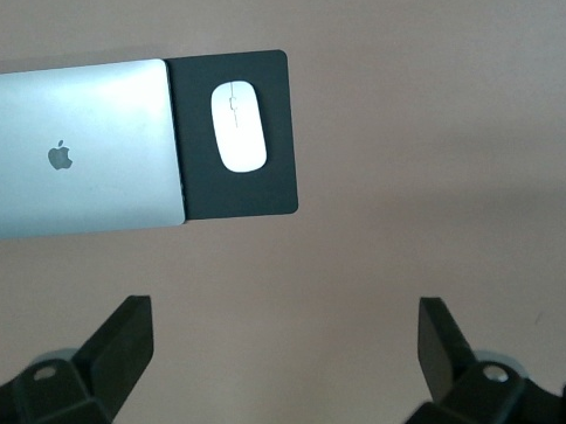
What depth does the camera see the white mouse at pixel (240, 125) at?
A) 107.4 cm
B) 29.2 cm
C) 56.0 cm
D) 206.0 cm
C) 56.0 cm
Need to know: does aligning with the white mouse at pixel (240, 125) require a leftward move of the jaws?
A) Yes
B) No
A) Yes
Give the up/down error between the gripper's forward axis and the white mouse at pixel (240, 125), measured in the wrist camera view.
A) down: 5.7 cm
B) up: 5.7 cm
B) up: 5.7 cm
